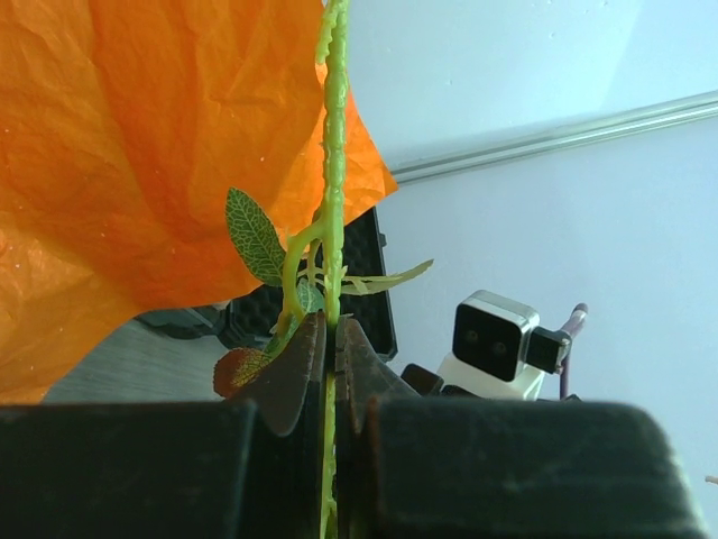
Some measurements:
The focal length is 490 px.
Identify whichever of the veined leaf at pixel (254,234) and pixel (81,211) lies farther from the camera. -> For the veined leaf at pixel (254,234) versus pixel (81,211), the deeper object is pixel (81,211).
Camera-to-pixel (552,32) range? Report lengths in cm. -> From the viewpoint of this photo, pixel (552,32) is 65.2cm away.
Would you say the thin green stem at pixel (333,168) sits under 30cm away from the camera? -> Yes.
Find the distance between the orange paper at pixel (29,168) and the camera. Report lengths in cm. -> The depth of the orange paper at pixel (29,168) is 21.0cm.
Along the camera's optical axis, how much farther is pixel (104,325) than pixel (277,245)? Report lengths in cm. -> Taking pixel (277,245) as the reference, pixel (104,325) is farther away by 10.5cm.
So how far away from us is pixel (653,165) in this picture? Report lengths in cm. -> Along the camera's viewing axis, pixel (653,165) is 83.8cm out.
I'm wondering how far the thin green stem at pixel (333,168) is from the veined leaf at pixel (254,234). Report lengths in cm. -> Measured point to point, the veined leaf at pixel (254,234) and the thin green stem at pixel (333,168) are 4.8cm apart.
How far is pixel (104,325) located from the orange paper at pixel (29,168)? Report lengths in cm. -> The 3D distance between pixel (104,325) and the orange paper at pixel (29,168) comes to 10.4cm.
